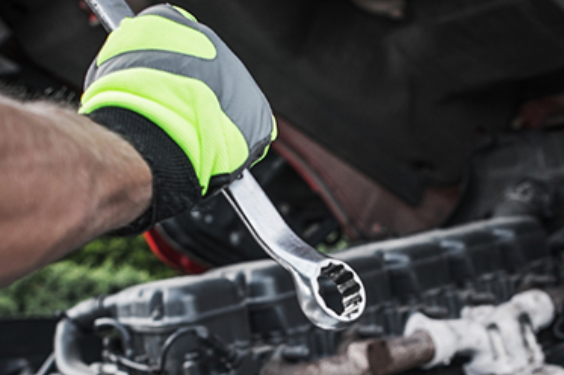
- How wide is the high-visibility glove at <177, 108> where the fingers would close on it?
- 11.2 cm.
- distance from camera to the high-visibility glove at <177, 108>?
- 69.3 cm.
